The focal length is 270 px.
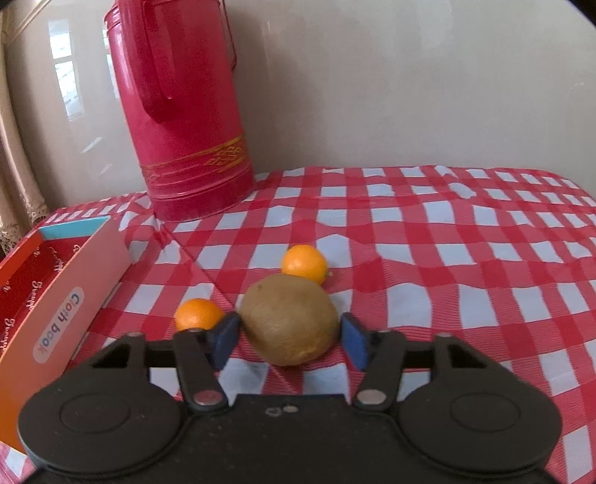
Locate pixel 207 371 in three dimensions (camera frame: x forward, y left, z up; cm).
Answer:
(7.0, 2.3, -3.3)

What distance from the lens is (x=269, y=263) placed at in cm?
24.5

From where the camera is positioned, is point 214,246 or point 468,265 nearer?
point 468,265

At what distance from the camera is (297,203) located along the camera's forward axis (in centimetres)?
32.3

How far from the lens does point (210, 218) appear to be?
1.076 ft

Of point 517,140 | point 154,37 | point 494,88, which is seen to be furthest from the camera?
point 517,140

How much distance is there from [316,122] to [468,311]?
338mm

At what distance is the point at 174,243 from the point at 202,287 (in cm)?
8.8

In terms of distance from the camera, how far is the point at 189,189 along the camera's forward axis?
1.017ft

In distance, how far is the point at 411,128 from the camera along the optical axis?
366 mm

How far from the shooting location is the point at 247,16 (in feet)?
0.970

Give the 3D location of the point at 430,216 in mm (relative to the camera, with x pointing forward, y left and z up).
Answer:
(259, -143, 37)

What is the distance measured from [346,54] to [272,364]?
396 mm

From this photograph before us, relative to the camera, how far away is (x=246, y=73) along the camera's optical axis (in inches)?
13.89

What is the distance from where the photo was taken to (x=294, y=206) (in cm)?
31.7

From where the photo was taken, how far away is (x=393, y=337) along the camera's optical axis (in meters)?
0.090

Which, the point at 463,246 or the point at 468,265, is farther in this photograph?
the point at 463,246

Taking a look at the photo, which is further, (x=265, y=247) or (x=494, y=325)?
(x=265, y=247)

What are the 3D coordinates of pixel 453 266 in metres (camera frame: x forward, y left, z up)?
(0.204, -0.135, -0.011)

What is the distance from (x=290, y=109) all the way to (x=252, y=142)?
82 mm

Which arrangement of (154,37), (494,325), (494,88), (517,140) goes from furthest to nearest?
(517,140) → (494,88) → (154,37) → (494,325)

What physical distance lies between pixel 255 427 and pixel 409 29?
18.00 inches

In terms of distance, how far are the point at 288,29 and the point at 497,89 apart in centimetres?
33.8
